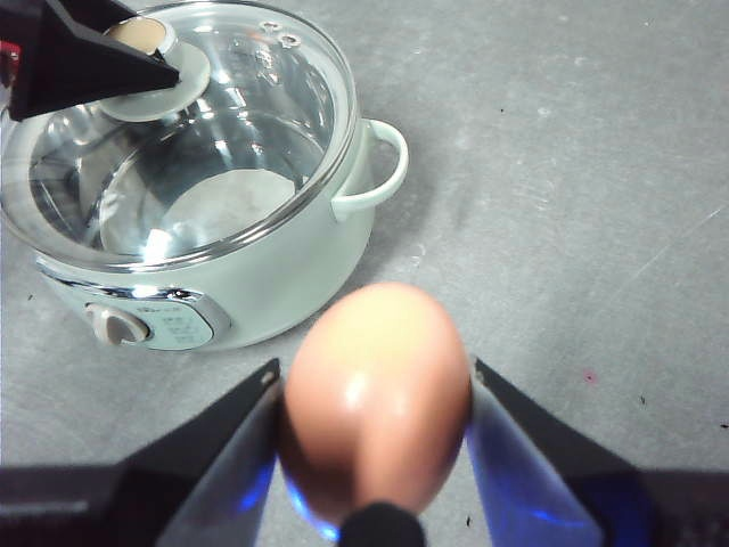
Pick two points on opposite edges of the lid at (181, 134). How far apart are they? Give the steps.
Actual size ~ 23.7 cm
Edge pixels: (8, 222), (341, 55)
Apparent size = sqrt((341 - 8)**2 + (222 - 55)**2) = 373 px
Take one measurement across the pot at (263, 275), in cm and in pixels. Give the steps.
Actual size ~ 24.1 cm
Edge pixels: (68, 302), (346, 59)
Apparent size = sqrt((346 - 68)**2 + (302 - 59)**2) = 369 px
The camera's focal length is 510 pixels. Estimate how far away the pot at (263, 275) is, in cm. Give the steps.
Depth = focal length * actual size / apparent size = 510 * 24.1 / 369 = 33.3 cm
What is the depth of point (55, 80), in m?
0.265
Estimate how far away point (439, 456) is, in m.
0.100
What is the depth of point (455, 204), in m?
0.463
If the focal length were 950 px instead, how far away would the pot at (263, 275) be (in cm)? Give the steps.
Depth = focal length * actual size / apparent size = 950 * 24.1 / 369 = 62.0 cm
